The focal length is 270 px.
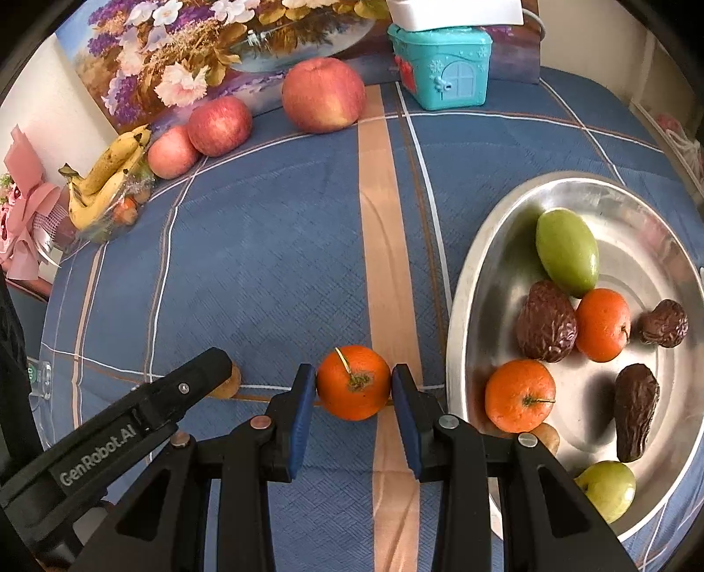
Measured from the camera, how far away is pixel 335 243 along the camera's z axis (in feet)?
0.534

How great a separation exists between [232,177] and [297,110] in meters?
0.087

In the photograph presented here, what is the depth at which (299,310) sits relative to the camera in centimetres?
15.8

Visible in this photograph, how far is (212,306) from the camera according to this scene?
0.177 meters

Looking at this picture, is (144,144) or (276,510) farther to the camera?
(144,144)

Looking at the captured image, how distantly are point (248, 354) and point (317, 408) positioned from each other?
0.056 m

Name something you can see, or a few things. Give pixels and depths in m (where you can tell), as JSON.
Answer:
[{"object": "green oval fruit", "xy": [568, 251], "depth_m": 0.103}, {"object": "tangerine", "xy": [353, 382], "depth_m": 0.108}, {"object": "worktop", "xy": [264, 247], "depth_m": 0.177}, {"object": "oval metal tray", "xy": [467, 282], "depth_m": 0.110}, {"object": "green round fruit", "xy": [610, 489]}, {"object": "teal toy house", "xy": [445, 66]}]

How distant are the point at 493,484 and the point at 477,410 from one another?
39 millimetres

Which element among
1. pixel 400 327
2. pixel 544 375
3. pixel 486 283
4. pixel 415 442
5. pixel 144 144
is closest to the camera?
pixel 415 442

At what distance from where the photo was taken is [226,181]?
217mm

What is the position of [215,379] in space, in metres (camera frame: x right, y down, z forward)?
(-0.066, 0.037, 0.116)

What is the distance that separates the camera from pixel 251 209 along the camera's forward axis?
0.631 ft

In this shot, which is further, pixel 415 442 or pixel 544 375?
pixel 544 375

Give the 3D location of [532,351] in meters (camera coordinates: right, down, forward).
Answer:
(0.085, 0.023, 0.104)

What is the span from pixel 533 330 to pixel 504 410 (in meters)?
0.039

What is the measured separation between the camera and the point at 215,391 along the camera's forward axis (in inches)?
5.45

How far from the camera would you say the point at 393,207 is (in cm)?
15.8

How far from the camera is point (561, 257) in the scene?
0.350 feet
